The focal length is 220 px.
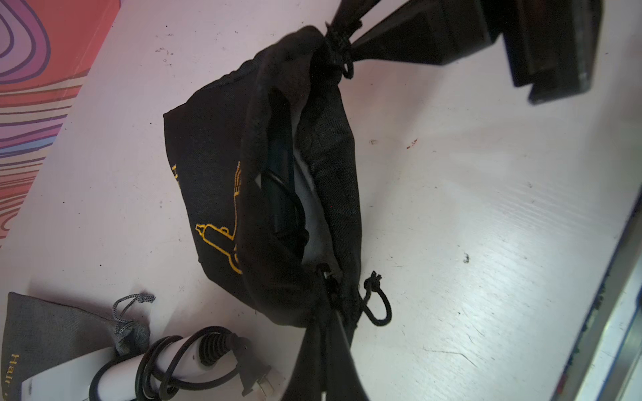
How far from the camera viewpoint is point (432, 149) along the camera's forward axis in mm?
200

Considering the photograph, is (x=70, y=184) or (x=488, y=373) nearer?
(x=488, y=373)

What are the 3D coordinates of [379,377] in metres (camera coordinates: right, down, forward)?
(0.047, 0.138, 0.183)

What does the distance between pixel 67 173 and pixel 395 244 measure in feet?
1.67

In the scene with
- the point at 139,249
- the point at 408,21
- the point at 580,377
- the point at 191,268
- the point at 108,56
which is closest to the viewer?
the point at 408,21

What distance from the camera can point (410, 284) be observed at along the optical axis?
188mm

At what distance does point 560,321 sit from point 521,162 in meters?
0.11

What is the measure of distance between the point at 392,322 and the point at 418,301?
2.7 centimetres

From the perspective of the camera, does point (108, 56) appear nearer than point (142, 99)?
No

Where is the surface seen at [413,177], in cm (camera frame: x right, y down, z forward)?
(8.1, -1.6, 20.1)

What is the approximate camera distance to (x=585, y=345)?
0.15 meters

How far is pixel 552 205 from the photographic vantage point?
0.17 metres

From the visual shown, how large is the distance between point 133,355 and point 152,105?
0.986 ft

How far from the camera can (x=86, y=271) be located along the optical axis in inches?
12.24

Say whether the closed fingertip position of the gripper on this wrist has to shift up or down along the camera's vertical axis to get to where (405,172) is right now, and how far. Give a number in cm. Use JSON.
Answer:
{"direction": "up", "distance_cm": 7.1}

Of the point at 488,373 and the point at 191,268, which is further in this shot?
the point at 191,268

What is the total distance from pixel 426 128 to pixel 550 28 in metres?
0.14

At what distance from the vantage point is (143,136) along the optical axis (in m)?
0.32

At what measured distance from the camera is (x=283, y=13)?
0.28 meters

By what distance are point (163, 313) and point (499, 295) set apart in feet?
1.09

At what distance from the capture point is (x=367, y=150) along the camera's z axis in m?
0.22

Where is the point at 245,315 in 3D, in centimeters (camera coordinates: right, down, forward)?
(-7.7, 11.3, 22.7)

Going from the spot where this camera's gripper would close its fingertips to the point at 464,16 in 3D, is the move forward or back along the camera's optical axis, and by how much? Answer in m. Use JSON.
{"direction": "back", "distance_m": 0.023}

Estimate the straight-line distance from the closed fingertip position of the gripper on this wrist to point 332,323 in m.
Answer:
0.01

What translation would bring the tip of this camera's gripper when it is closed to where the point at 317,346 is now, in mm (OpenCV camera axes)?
(-2, -5, -22)

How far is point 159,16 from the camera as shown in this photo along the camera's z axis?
14.07 inches

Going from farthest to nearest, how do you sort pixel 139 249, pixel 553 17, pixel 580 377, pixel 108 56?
pixel 108 56
pixel 139 249
pixel 580 377
pixel 553 17
